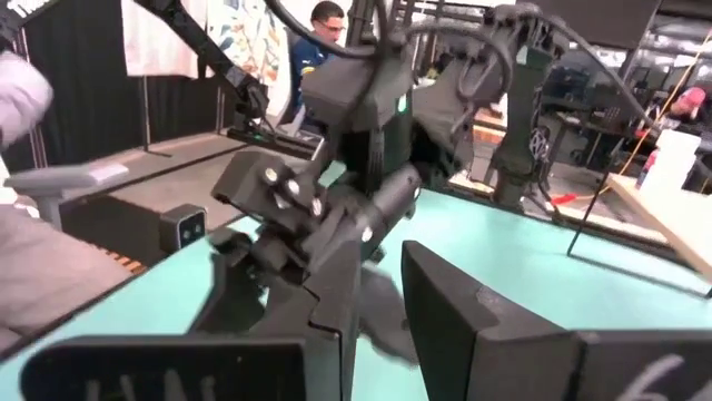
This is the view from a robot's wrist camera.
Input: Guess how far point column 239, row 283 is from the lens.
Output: 0.24 m
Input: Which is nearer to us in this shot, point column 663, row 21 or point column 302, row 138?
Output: point column 302, row 138
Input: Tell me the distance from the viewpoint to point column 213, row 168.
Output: 2.91 m
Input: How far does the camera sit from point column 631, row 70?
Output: 3.54 m
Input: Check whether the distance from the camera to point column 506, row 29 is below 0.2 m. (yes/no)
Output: no
